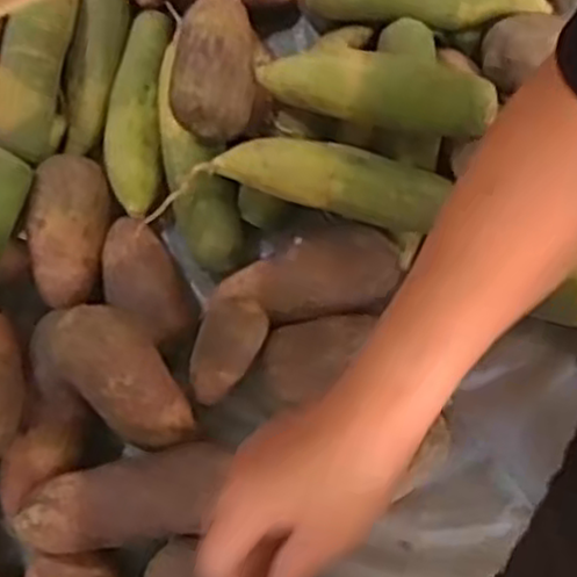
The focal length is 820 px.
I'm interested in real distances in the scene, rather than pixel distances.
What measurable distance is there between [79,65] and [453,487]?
53.2 cm

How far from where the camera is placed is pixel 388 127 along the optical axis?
2.299 feet

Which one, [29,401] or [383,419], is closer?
[383,419]

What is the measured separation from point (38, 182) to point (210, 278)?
0.175m

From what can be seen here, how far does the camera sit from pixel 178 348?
2.524 ft

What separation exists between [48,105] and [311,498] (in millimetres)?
589

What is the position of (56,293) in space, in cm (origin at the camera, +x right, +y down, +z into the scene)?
(-21.0, 0.5, 77.8)

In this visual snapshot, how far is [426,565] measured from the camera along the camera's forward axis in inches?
26.97

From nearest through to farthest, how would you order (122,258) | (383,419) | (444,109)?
(383,419) → (444,109) → (122,258)

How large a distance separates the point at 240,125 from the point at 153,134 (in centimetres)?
12.0

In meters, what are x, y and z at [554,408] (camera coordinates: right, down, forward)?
(0.237, 0.106, 0.702)

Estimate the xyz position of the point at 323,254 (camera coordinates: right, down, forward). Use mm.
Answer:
(31, -29, 700)

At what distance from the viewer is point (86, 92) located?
0.831 metres

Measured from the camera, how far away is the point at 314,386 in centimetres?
67.1

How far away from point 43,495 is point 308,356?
23.6 centimetres

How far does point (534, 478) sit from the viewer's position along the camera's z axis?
2.249ft

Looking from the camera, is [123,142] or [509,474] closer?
[509,474]

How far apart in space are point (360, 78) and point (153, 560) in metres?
0.431

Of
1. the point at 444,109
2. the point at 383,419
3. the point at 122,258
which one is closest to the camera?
the point at 383,419

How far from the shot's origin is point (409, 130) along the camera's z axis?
0.691 metres

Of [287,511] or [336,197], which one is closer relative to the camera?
[287,511]

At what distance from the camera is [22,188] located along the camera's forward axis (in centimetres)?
75.4

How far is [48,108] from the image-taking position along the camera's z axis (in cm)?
82.5
